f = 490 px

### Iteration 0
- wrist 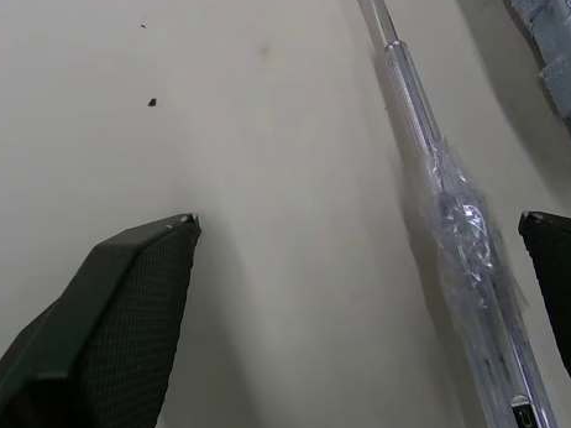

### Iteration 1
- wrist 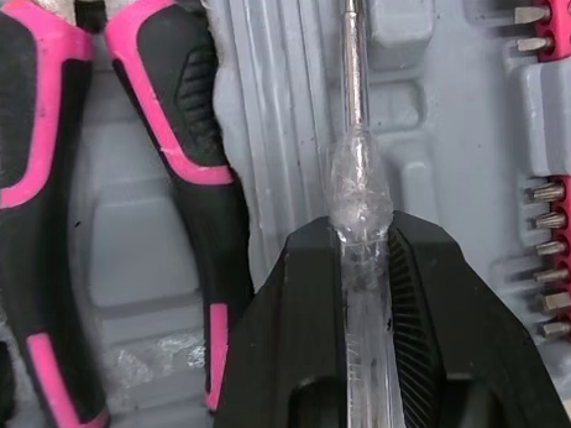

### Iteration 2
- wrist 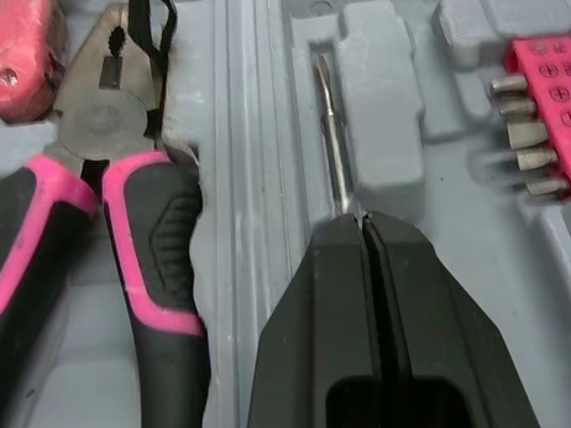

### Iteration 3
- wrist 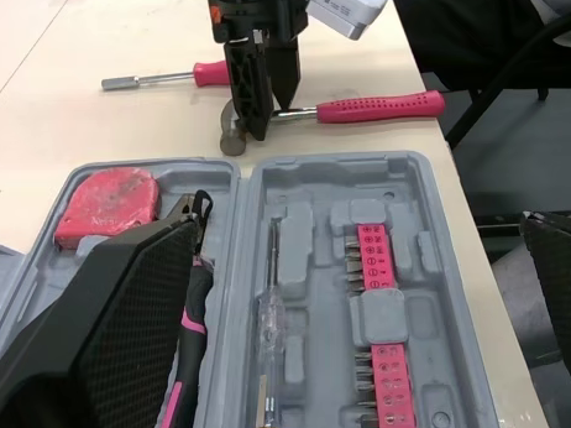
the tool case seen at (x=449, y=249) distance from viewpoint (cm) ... 26.9
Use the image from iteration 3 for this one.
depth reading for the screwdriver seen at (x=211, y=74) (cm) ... 43.0
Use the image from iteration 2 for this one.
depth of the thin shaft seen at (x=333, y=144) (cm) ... 12.2
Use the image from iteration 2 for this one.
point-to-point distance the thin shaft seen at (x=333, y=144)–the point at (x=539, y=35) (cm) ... 6.3
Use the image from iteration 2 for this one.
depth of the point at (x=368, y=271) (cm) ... 7.9
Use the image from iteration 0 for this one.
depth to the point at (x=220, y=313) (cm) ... 10.4
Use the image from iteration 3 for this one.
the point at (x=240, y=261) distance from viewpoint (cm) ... 28.1
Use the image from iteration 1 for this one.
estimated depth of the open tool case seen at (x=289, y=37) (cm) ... 10.8
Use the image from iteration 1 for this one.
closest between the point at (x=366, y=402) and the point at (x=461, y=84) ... point at (x=366, y=402)
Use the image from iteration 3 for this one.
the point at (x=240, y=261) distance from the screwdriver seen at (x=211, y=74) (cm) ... 21.4
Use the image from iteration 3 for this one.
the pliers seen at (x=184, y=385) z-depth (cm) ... 23.5
